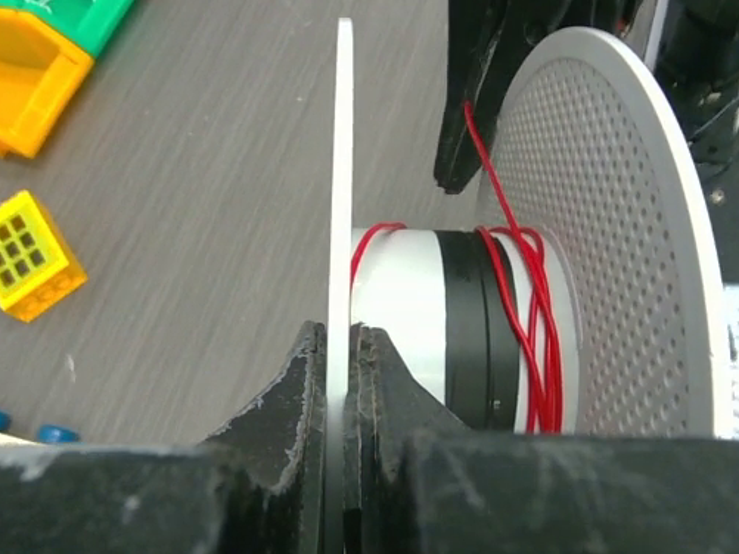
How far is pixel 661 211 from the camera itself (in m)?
0.123

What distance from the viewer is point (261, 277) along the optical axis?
1.725 ft

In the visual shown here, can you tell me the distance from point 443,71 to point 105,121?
1.086 ft

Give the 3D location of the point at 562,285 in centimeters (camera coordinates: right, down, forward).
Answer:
(5.0, 0.2, 16.5)

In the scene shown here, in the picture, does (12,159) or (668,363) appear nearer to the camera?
(668,363)

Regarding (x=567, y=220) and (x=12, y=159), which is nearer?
(x=567, y=220)

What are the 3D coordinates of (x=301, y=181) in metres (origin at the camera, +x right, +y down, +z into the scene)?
(-0.060, -0.084, 0.559)

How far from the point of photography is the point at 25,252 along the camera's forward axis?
20.64 inches

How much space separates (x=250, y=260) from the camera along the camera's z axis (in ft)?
1.749

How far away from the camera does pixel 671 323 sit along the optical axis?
11.8 centimetres

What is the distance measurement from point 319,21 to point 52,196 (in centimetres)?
31.0

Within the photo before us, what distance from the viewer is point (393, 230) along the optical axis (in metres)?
0.182

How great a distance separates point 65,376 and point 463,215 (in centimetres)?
34.9

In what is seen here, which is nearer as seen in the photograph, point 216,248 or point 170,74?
point 216,248

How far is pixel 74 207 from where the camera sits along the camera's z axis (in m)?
0.578

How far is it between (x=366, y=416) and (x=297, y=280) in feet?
1.429

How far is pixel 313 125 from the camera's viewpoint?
1.907 ft

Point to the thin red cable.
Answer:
(530, 298)
